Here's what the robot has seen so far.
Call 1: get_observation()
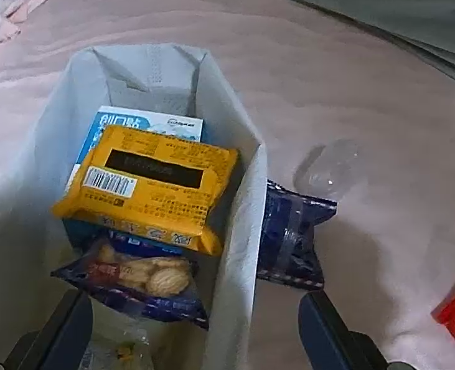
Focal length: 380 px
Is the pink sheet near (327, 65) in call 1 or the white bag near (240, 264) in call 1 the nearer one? The white bag is closest.
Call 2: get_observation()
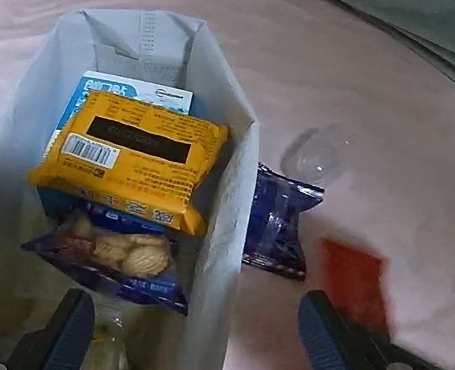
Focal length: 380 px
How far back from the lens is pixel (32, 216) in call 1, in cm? I'd say 21.6 centimeters.
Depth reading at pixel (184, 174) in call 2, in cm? It's 20.8 centimeters away.
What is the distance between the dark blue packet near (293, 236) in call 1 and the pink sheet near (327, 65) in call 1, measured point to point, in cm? Around 26.6 centimeters, point to point.
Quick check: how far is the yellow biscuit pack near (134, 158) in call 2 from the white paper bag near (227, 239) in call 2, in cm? Looks like 7.2 centimeters.
